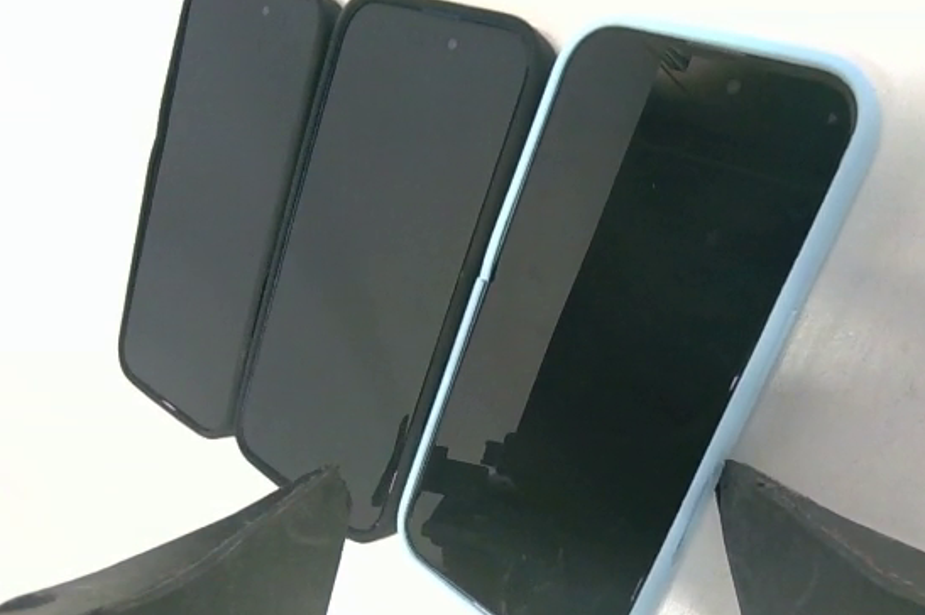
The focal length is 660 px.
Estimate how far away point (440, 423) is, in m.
0.178
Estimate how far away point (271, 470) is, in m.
0.216
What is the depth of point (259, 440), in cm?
21.9
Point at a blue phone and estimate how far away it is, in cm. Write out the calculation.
Pixel: (694, 164)
Endpoints: (483, 611), (747, 39)
Size in the image = √((747 − 483)² + (611 − 39)²) = 630 px
Actual size ≈ 14.7 cm
Depth = focal length × actual size / size in the image = 660 × 14.7 / 630 = 15.4 cm
